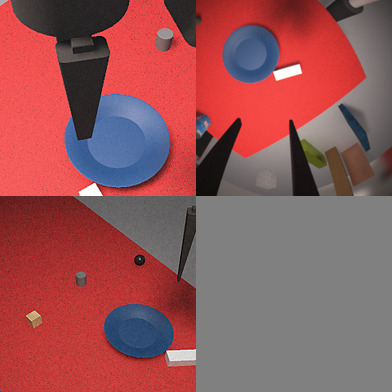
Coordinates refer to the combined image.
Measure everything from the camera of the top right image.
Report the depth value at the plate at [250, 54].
305 millimetres

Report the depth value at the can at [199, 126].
322 millimetres

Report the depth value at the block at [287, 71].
323 millimetres

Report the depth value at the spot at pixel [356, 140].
1963 millimetres

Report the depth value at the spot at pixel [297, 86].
372 millimetres

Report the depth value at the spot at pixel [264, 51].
307 millimetres

